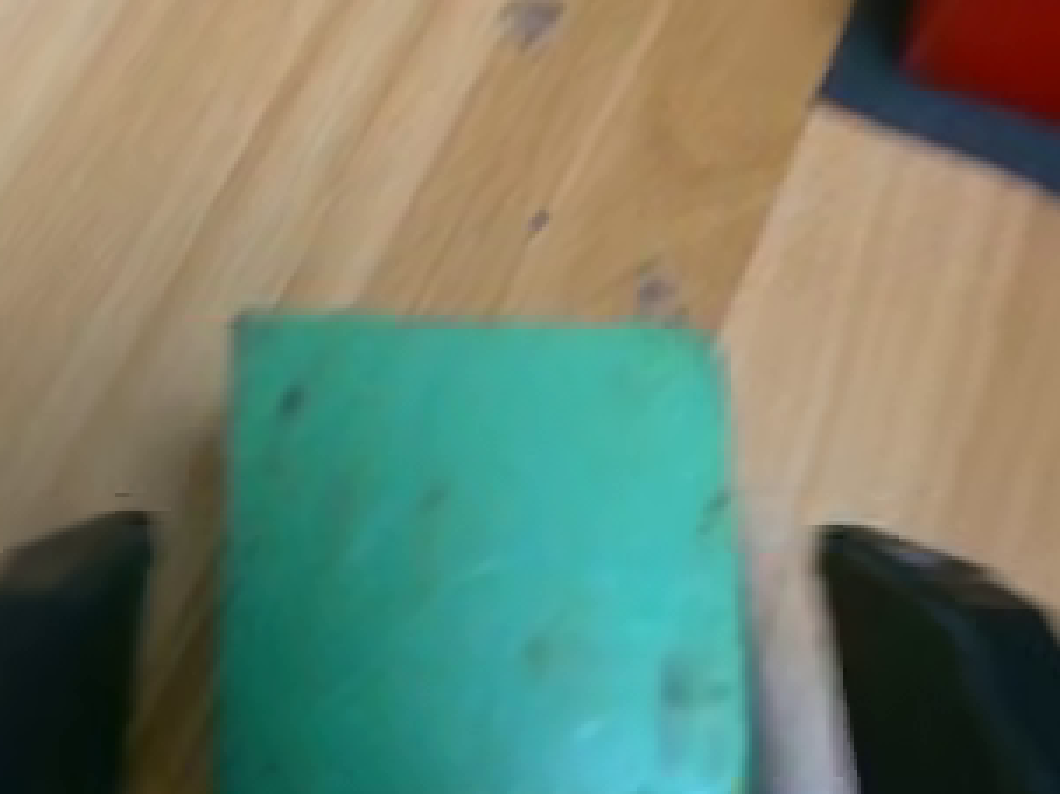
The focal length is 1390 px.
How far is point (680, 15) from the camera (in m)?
0.167
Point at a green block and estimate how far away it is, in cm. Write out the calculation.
Pixel: (484, 603)
Edges: (225, 570), (739, 570)
Size in pixels = 739 − 225 = 514 px
Physical size ≈ 3.9 cm
Depth = focal length × physical size / size in pixels = 1390 × 3.9 / 514 = 10.5 cm
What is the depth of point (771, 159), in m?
0.161
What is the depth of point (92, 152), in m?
0.158
